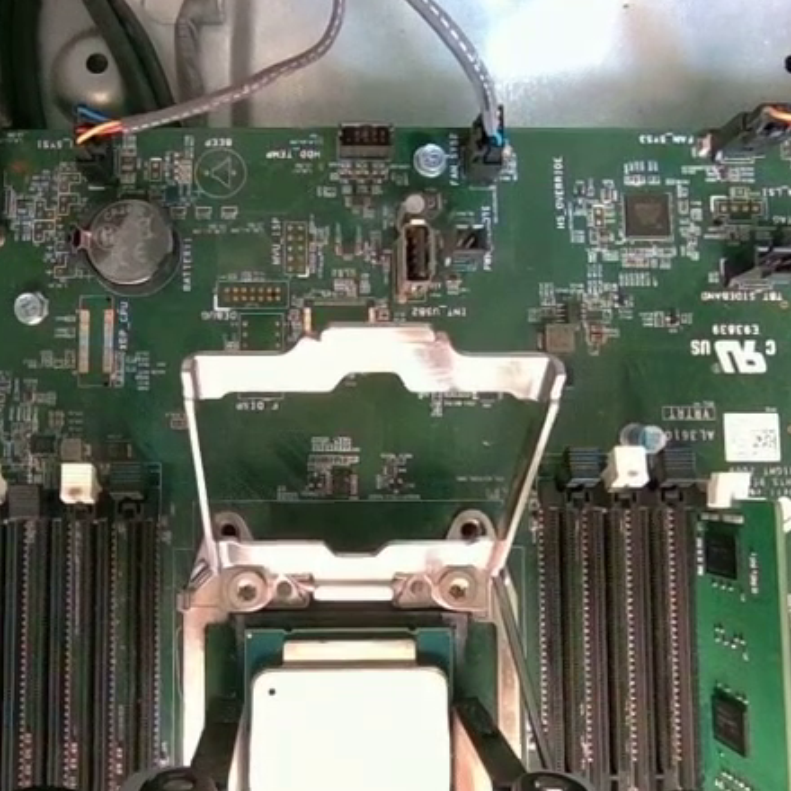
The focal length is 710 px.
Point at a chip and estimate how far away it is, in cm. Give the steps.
Pixel: (648, 207)
Opposite edges: (624, 214), (671, 214)
Span in the image = 671 - 624 = 47 px
True span ≈ 1.1 cm
Distance = focal length * true span / span in the image = 710 * 1.1 / 47 = 16.6 cm
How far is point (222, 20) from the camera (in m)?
0.188
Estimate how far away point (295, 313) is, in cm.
16.6
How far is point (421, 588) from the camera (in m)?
0.156
